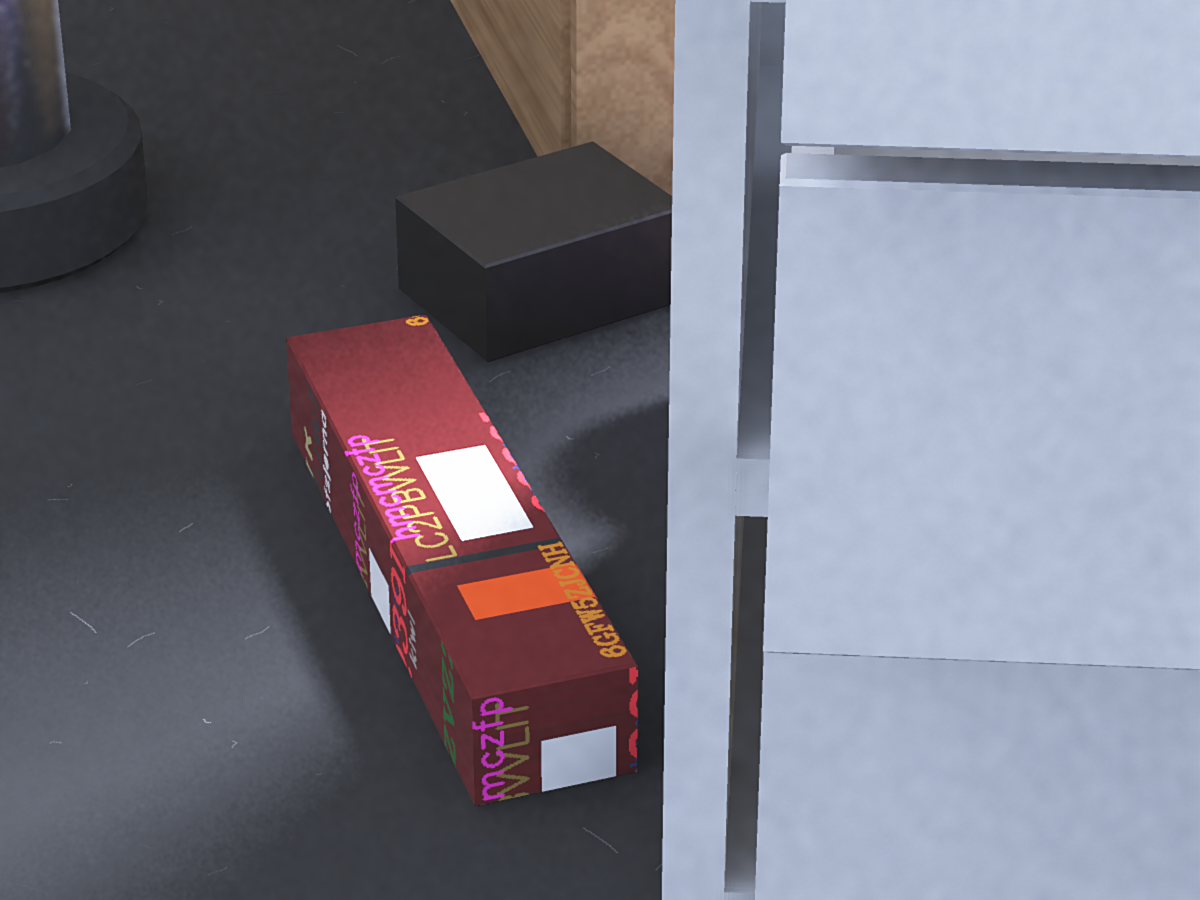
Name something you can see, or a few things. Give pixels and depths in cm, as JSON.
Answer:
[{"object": "box", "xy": [536, 249], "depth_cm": 94.0}]

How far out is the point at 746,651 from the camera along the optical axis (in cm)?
79.4

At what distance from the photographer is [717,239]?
622 millimetres

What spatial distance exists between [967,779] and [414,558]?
0.598 ft

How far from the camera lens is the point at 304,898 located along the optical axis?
0.733m

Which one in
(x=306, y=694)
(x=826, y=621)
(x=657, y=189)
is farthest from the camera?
(x=657, y=189)

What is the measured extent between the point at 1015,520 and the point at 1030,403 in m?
0.025

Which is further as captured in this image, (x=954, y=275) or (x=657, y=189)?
(x=657, y=189)

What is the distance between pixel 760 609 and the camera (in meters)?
0.811

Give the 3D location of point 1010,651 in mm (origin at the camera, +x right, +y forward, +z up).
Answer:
(78, 582, -38)

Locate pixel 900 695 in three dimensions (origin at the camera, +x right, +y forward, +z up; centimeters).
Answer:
(6.5, 66.4, -5.3)

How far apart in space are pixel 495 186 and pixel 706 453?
1.127ft

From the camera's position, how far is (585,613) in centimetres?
77.4

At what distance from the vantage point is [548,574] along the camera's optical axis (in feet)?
2.588

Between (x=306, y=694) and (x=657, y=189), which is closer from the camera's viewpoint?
(x=306, y=694)

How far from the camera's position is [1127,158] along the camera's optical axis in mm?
750

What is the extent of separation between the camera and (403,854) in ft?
2.449

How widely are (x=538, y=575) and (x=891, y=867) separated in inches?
5.61
